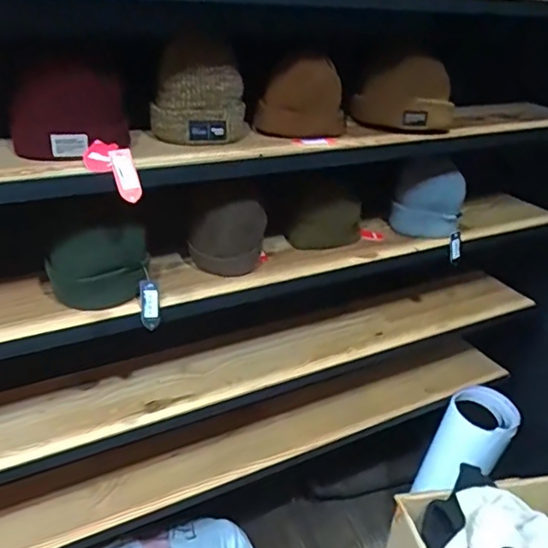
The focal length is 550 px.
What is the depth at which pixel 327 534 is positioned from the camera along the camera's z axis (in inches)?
66.35

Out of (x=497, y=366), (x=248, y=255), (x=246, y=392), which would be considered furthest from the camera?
(x=497, y=366)

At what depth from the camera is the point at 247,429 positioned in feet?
4.104

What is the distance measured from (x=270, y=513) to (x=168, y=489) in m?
0.758

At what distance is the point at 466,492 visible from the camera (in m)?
0.905

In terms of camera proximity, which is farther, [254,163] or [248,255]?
[248,255]

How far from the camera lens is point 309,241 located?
1048 millimetres

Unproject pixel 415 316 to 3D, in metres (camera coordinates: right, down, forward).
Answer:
(0.329, 0.099, 1.283)

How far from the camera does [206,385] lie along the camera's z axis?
1020 millimetres

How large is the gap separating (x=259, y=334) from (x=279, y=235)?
253 millimetres

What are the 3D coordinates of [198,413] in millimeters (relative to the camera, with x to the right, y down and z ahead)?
(-137, 254, 1000)

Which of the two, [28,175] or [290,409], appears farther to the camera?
[290,409]

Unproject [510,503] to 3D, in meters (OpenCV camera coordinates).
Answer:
(0.373, 0.362, 0.868)

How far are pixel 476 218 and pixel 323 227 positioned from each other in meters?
0.420

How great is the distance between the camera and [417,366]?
1.427 meters

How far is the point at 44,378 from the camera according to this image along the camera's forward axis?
1.020 m

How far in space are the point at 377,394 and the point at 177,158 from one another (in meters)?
0.831

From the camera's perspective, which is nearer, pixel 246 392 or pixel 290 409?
pixel 246 392

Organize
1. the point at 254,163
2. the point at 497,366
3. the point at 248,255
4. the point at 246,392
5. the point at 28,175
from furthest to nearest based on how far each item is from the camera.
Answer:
the point at 497,366
the point at 246,392
the point at 248,255
the point at 254,163
the point at 28,175

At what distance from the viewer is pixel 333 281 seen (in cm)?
100.5

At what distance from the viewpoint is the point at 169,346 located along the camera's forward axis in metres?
1.096

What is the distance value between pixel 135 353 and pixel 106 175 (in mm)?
439

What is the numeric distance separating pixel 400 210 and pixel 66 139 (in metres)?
0.636
